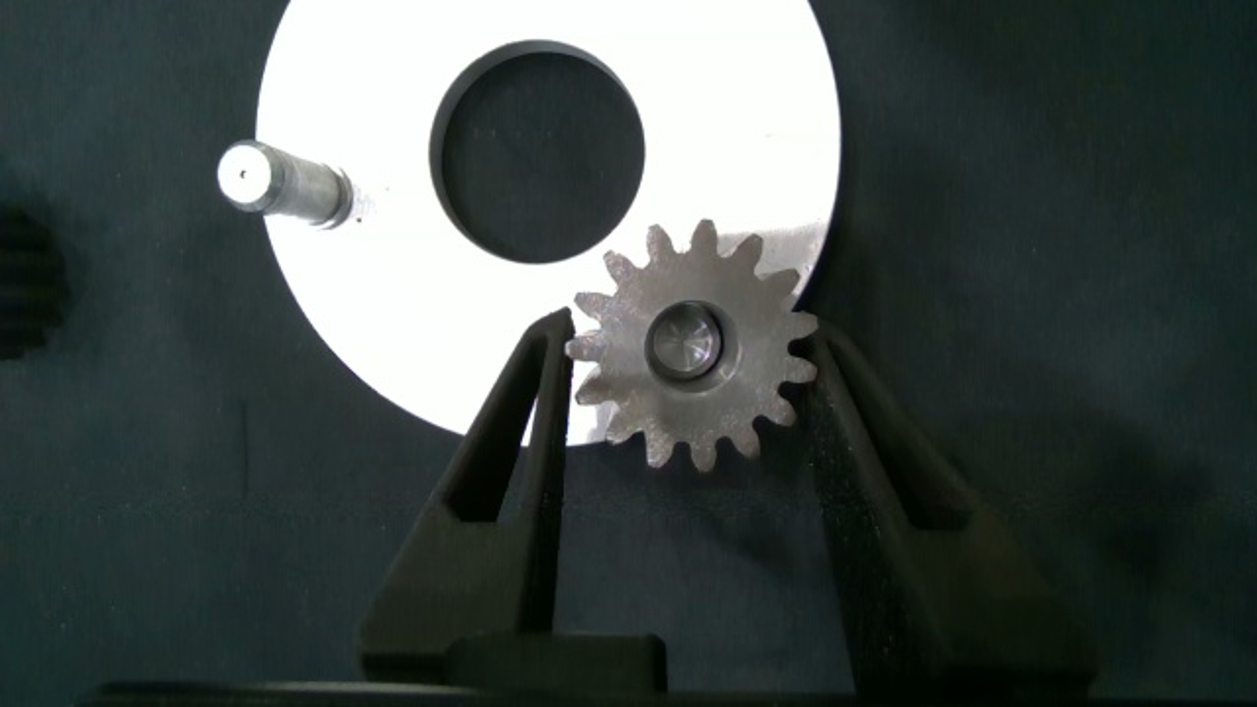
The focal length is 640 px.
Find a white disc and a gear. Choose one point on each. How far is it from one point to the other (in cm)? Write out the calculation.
White disc: at (421, 307), depth ≈ 15.0 cm
Gear: at (700, 325), depth ≈ 10.9 cm
Gap in the image plane ≈ 6.1 cm
Depth gap = 15.0 − 10.9 = 4.1 cm
Total distance = √(gap in the image plane² + depth gap²) = √(6.1² + 4.1²) = 7.3 cm
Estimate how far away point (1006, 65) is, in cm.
14.4
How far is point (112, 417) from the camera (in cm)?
16.8
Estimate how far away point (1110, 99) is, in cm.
14.3
